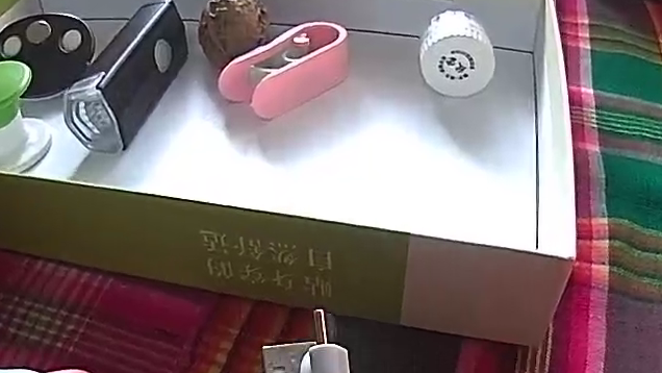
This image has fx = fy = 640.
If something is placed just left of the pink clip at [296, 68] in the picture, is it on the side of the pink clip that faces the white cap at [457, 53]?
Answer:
no
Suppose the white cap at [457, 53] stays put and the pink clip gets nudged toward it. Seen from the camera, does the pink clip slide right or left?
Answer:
right
